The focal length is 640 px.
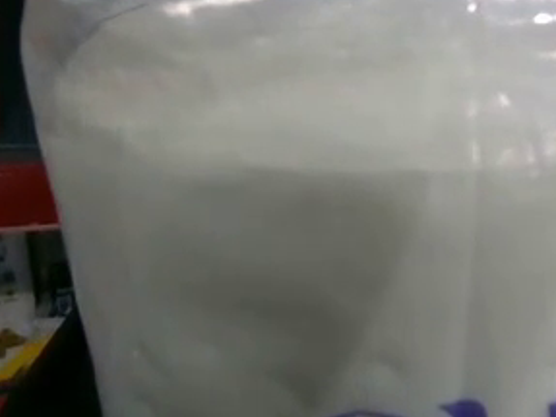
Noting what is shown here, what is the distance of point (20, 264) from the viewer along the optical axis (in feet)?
2.075

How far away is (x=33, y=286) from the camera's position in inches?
24.67

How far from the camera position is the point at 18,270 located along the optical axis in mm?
631

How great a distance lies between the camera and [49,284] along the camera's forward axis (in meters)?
0.629

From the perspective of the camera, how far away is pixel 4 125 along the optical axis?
31.5cm

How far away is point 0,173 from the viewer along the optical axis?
1.012 ft

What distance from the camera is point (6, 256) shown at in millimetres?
632
